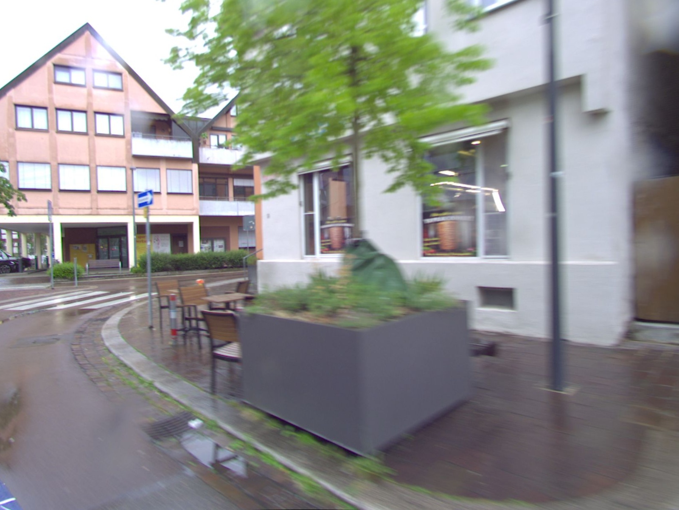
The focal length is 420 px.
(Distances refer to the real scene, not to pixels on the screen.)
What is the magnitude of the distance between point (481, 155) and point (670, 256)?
2675 millimetres

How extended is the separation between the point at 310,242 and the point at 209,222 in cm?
2283

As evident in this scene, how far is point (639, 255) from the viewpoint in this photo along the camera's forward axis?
19.5 feet

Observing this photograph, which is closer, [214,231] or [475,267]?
[475,267]

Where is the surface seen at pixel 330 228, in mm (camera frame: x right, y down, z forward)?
(-197, -523, 8810)

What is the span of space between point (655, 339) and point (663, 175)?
6.55 feet

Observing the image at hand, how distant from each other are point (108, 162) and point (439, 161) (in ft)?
83.9

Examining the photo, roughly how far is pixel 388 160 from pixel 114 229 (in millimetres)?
30838

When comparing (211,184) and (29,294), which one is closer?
(29,294)

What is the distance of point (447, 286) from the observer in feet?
11.6

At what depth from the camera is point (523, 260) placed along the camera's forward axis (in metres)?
6.14

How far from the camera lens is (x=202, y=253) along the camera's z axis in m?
26.8

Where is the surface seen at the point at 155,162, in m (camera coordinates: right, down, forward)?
(-11.75, -5.70, 26.11)

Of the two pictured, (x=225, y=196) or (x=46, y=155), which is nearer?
(x=46, y=155)

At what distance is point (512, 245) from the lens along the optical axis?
6.39m

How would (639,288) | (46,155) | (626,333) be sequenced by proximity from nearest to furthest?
(626,333), (639,288), (46,155)

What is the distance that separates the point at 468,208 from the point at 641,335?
107 inches

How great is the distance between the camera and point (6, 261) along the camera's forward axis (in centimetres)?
2536

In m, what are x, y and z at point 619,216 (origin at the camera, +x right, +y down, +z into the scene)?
(3.46, -0.46, 5.53)

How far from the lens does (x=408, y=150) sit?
4685mm

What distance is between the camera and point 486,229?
22.1 ft

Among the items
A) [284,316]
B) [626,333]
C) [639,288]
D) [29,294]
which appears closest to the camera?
[626,333]

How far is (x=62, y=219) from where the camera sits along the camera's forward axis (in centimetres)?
2366
